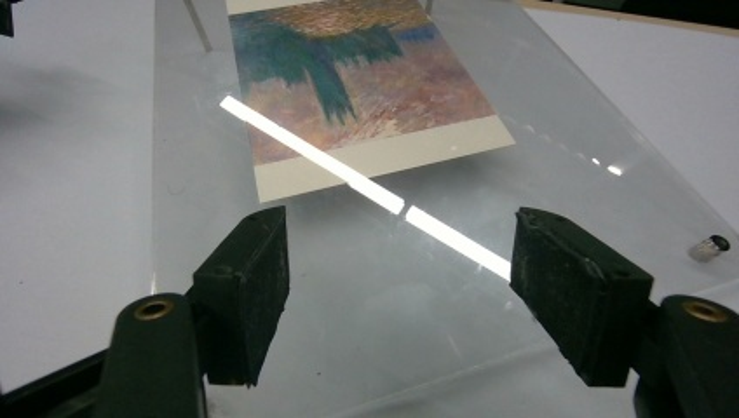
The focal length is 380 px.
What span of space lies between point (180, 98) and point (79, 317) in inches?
7.19

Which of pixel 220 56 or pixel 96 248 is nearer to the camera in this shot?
pixel 96 248

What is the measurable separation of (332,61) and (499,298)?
0.527ft

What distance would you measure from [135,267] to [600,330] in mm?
192

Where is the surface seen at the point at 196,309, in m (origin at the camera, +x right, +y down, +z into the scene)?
(-0.031, 0.018, 0.068)

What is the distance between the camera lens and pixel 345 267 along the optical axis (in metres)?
0.177

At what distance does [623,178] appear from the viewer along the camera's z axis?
0.692 feet

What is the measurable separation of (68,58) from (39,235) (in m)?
0.236

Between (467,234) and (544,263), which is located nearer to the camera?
(544,263)

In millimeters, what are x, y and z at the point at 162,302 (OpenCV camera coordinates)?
(-36, 16, 66)

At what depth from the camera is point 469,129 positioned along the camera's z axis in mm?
197

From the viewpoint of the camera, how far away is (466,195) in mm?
207

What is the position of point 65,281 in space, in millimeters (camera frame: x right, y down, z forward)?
(-143, 34, 177)

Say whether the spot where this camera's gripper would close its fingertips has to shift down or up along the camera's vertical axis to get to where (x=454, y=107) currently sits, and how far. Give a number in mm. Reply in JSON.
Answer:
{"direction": "up", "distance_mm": 62}

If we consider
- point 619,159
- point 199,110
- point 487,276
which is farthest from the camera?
point 199,110

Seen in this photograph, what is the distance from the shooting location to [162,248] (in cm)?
18.9

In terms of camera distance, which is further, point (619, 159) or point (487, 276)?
point (619, 159)

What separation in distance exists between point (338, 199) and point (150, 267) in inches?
3.87

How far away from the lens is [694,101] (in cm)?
25.8

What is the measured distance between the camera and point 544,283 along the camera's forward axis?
8.6 centimetres

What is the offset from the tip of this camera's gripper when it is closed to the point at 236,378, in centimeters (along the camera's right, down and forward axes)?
(-3.4, 2.6, -4.1)

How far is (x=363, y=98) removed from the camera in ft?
0.683

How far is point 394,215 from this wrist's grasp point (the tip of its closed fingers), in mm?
86

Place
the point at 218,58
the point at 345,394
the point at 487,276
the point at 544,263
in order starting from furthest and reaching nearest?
the point at 218,58
the point at 487,276
the point at 345,394
the point at 544,263

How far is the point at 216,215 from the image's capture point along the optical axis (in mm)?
203

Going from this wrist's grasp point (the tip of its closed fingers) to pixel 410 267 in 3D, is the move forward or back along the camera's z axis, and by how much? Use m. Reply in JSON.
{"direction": "forward", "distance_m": 0.064}

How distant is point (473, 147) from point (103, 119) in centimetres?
26.0
